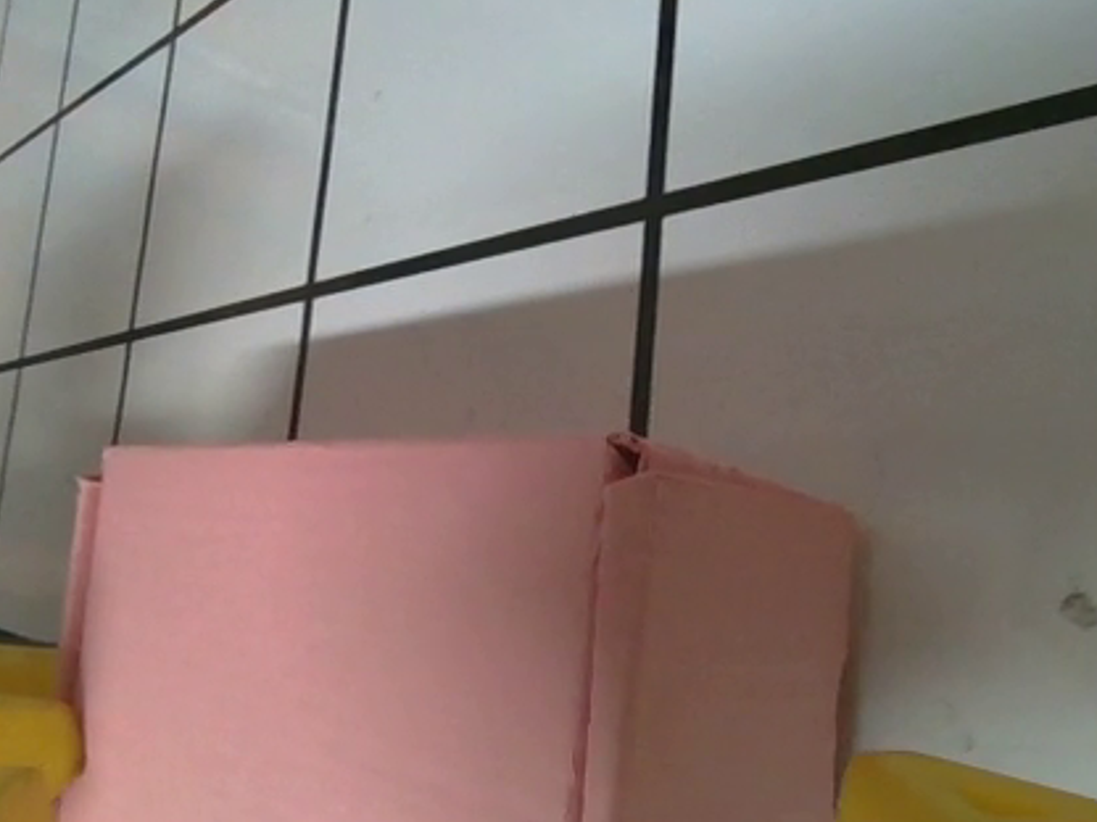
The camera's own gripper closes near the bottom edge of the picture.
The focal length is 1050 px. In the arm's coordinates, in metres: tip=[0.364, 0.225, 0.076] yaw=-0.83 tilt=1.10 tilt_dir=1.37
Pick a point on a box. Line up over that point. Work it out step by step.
Box: at (344, 710)
Spot straight below the gripper: (597, 810)
Error right in the picture ≈ -0.043 m
Error up in the picture ≈ 0.012 m
Picture right, in the arm's axes = (cos(yaw), sin(yaw)) = (cos(-0.83), sin(-0.83)) = (0.675, -0.738)
Picture up, in the arm's axes = (-sin(yaw), cos(yaw)) = (0.738, 0.675)
Move = error right · picture right + error up · picture up = -0.043 · (0.675, -0.738) + 0.012 · (0.738, 0.675) = (-0.020, 0.040) m
Goal = tip + move = (0.364, 0.225) + (-0.020, 0.040) = (0.344, 0.265) m
Length of the move = √((-0.020)² + 0.040²) = 0.045 m
Lined up already (within 0.02 m)? 0.045 ≥ 0.02, so no
